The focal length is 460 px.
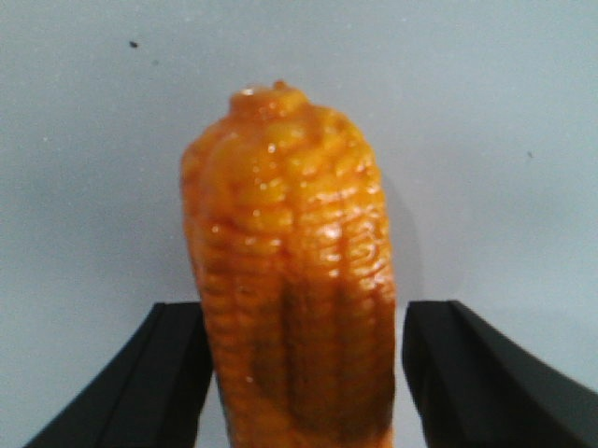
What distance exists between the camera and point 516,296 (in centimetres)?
13.4

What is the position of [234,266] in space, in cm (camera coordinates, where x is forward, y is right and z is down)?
(8.7, -1.2, 1.0)

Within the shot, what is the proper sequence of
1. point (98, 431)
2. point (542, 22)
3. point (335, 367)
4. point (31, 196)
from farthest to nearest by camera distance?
point (31, 196), point (542, 22), point (335, 367), point (98, 431)

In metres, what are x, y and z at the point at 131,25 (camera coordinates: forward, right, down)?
(0.123, -0.044, -0.050)

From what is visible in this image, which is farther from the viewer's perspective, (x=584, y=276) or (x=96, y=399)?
(x=584, y=276)

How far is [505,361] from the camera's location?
0.272 feet

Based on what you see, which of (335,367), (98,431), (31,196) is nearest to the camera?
(98,431)

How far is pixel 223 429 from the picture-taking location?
0.499ft

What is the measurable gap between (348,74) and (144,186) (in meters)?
0.066

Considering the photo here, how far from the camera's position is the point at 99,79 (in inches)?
4.99

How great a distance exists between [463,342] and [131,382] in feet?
0.213

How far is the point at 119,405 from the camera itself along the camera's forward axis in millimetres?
77

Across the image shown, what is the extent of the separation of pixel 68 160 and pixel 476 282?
123 mm

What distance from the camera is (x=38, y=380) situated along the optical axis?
0.500 feet

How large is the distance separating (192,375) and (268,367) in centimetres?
1.6

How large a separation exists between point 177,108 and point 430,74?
0.068 metres

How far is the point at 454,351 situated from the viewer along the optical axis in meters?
0.093

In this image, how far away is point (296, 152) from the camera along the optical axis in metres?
0.084

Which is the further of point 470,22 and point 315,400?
point 470,22

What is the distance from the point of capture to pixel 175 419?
0.082 metres

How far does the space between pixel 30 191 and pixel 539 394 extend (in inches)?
5.38

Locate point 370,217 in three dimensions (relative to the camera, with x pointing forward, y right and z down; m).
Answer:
(0.090, 0.015, 0.001)

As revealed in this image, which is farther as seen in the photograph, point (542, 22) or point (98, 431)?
point (542, 22)
